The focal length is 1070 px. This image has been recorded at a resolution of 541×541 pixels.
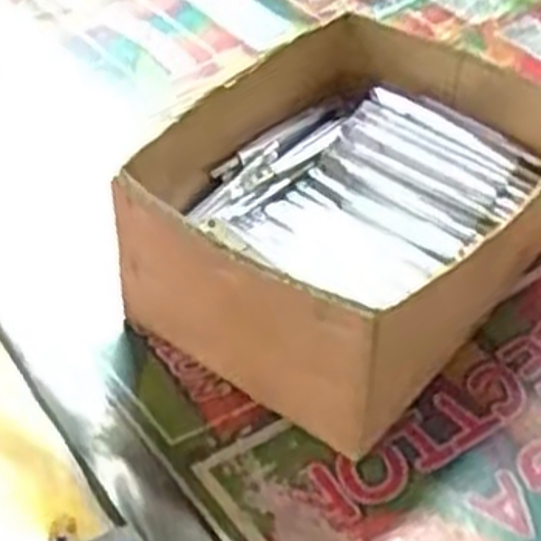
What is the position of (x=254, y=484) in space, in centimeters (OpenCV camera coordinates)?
(-0.6, 6.9, 36.2)

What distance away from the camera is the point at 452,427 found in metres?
0.386

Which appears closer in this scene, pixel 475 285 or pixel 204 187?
pixel 475 285

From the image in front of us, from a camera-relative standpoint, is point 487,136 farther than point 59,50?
No

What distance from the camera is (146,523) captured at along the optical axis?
348mm

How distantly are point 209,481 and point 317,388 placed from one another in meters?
0.046

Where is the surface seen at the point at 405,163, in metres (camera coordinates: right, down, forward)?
(0.055, -0.044, 0.437)

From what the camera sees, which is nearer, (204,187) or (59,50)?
(204,187)

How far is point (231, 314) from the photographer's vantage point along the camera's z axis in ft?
1.200

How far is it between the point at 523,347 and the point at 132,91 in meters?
0.250

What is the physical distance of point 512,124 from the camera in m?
0.432

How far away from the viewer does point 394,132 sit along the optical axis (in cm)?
44.4

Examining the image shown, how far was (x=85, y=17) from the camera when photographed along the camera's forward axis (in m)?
0.592

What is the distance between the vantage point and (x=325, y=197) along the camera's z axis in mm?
429

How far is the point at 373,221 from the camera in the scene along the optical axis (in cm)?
43.0

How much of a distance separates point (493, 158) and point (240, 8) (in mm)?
229

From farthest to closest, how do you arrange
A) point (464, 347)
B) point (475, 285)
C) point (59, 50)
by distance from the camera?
point (59, 50), point (464, 347), point (475, 285)

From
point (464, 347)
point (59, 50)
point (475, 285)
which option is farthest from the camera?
point (59, 50)

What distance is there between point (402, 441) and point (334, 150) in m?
0.127

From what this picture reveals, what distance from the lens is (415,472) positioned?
373mm

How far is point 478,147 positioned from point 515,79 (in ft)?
0.100

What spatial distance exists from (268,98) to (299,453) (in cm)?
14.1

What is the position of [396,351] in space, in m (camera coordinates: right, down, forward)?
(0.040, 0.025, 0.355)
